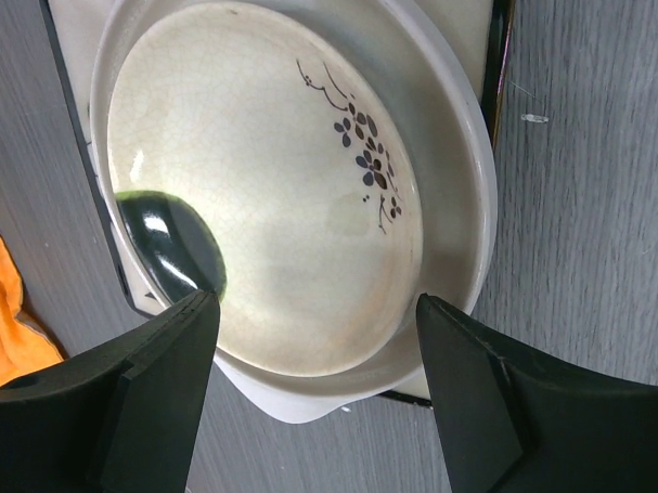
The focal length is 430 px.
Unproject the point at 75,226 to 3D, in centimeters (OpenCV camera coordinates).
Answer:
(-18.1, -1.4, 30.0)

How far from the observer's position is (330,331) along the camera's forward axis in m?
0.18

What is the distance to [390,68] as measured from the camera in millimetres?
130

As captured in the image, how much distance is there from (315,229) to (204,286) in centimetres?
7.2

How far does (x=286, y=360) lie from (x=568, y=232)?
0.13m

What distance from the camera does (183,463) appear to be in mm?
112

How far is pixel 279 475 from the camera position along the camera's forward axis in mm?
315

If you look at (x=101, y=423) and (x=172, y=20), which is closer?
(x=101, y=423)

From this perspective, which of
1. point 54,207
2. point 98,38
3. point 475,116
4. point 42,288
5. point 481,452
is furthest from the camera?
point 42,288

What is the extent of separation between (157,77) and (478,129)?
12.4 centimetres

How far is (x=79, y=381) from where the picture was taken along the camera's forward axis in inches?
2.74

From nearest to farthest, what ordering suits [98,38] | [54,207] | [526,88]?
[526,88] < [98,38] < [54,207]

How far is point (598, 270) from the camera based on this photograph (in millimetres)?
160

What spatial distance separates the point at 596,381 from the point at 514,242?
10.5 cm

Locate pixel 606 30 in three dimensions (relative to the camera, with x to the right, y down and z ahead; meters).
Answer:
(0.086, -0.067, 0.131)

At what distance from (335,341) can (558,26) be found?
0.14 metres

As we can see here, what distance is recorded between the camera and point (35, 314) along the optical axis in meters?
0.39

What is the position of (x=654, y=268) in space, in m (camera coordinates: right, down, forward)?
(0.117, 0.008, 0.152)

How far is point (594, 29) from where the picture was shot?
132 millimetres

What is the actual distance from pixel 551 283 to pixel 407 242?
70 millimetres

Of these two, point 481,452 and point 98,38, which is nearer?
point 481,452

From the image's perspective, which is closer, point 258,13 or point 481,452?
point 481,452

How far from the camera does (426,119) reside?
0.430 feet
